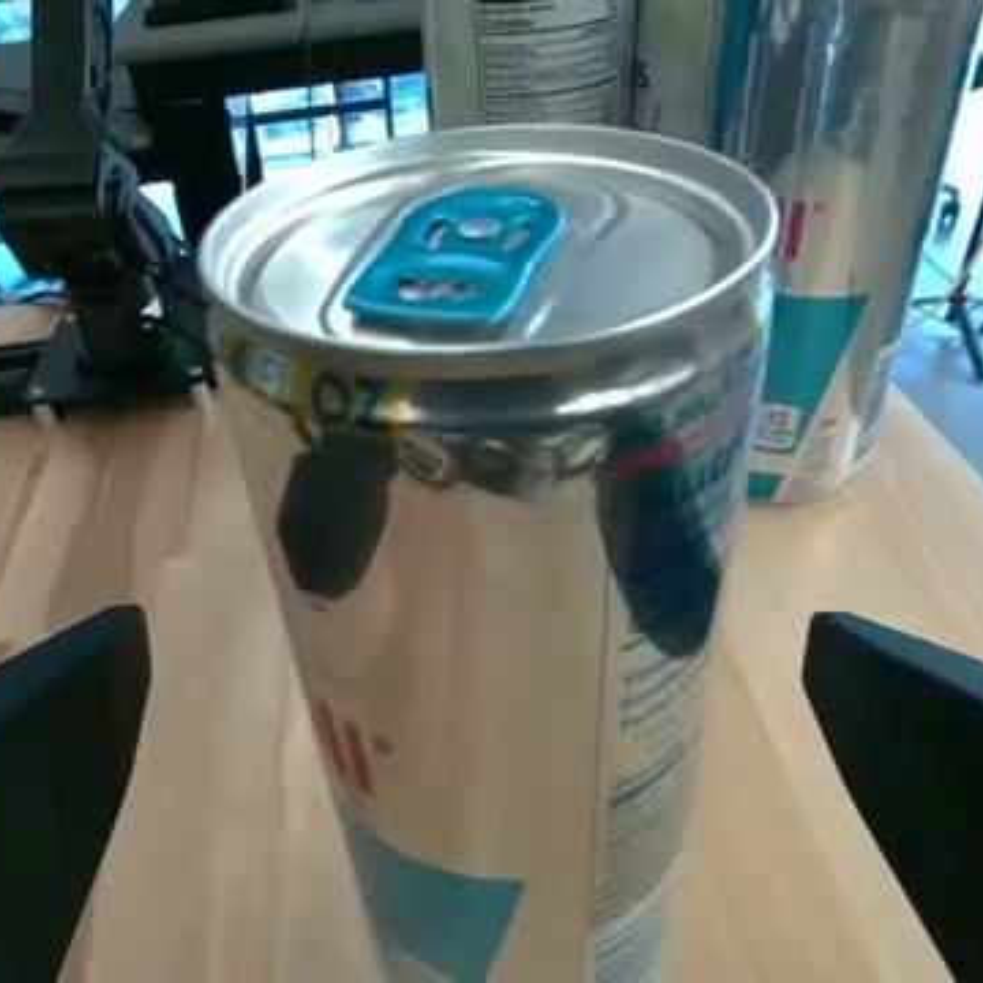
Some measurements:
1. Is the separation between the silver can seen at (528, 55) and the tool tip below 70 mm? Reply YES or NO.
NO.
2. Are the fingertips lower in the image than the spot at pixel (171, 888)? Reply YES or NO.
NO.
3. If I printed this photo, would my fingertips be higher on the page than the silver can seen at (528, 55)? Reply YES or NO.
NO.
